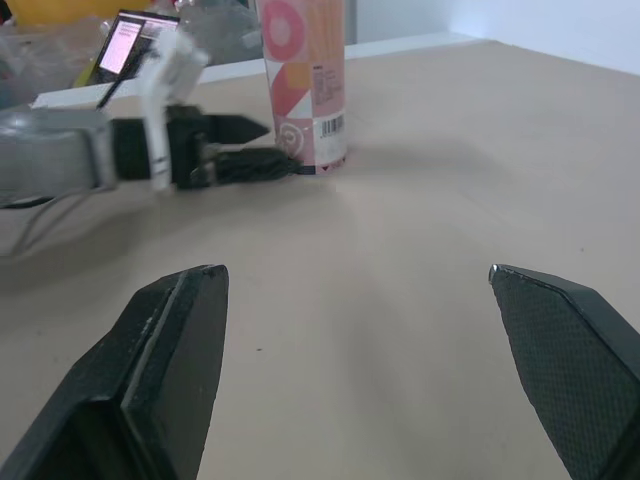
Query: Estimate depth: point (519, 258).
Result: 23.7 cm
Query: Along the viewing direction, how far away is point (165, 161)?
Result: 28.9 cm
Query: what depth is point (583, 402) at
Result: 6.7 cm
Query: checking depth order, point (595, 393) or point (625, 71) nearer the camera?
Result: point (595, 393)
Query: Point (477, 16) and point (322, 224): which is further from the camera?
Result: point (477, 16)
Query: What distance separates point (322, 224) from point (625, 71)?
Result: 51.6 cm
